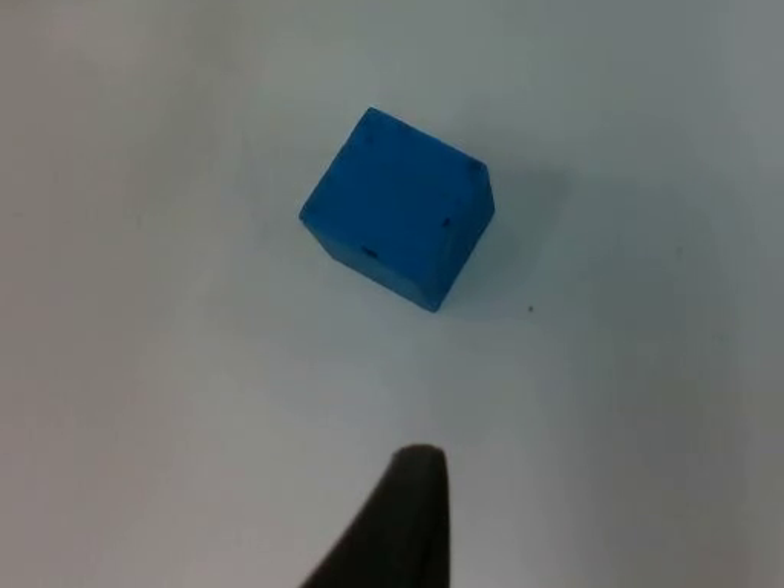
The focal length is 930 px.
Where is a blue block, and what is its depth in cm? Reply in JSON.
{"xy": [400, 209], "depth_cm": 32.3}
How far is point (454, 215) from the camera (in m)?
0.321
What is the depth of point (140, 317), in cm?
37.0
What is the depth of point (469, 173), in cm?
32.5
